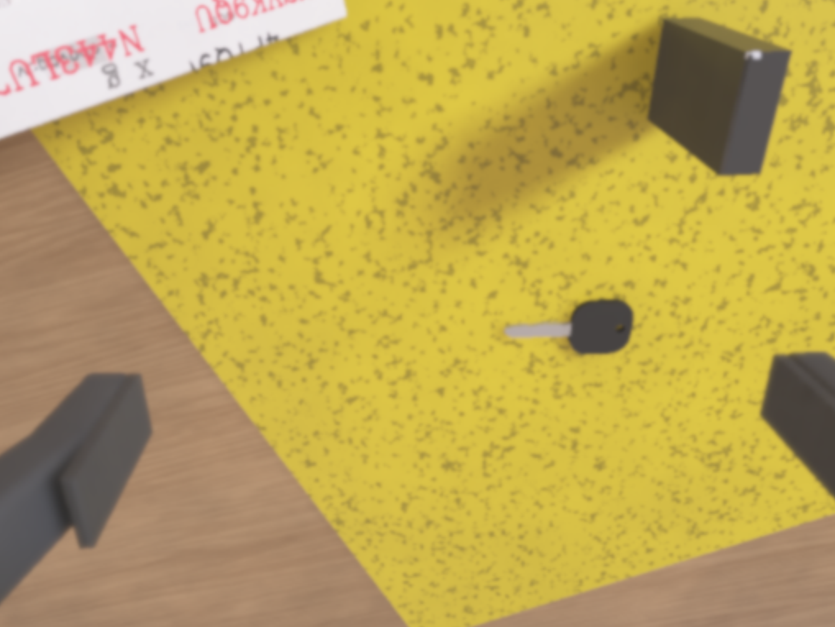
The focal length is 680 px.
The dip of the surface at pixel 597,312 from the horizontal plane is 1 deg.
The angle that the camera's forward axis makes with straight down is 32 deg.
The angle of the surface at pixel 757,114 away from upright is 90 deg.
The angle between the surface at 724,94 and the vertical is 0 deg.
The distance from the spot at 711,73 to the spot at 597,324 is 114 millimeters.
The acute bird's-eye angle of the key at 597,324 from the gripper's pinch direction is 1 deg.
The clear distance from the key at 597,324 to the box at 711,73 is 73 millimeters.
